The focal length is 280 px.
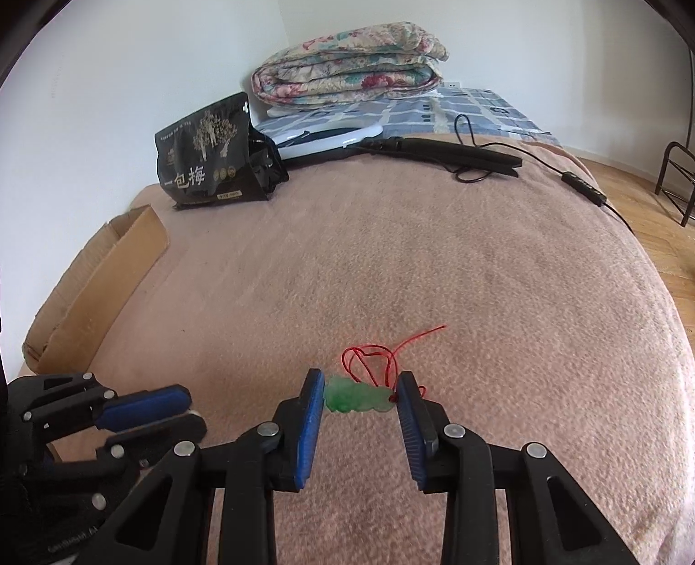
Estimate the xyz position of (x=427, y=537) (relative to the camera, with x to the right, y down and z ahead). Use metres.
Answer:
(0.035, 0.114, 0.083)

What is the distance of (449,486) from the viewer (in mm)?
60

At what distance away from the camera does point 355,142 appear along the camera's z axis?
1.305 feet

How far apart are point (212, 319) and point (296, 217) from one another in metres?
0.144

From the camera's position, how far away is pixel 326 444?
0.126 m

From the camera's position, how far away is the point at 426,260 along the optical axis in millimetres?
207

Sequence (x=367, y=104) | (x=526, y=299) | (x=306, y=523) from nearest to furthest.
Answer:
(x=306, y=523)
(x=526, y=299)
(x=367, y=104)

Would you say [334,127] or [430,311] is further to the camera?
[334,127]

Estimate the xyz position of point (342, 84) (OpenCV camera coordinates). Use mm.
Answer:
(-23, -754, 873)

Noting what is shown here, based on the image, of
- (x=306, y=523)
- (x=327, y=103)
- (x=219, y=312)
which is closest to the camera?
(x=306, y=523)

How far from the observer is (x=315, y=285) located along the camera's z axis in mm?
211

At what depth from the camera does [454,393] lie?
0.432 feet

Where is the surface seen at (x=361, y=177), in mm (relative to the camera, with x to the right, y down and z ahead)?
(17, -135, 342)

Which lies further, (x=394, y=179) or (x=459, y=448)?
(x=394, y=179)

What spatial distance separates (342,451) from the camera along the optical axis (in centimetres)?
12.2

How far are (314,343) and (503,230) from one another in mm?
184

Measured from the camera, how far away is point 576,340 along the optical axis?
0.433ft

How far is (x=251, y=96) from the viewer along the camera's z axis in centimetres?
95.7

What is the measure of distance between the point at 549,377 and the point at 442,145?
0.309 meters

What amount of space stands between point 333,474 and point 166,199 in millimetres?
624

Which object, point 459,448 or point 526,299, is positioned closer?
point 459,448

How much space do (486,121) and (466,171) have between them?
16.24 inches

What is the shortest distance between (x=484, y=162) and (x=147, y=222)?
1.405 feet
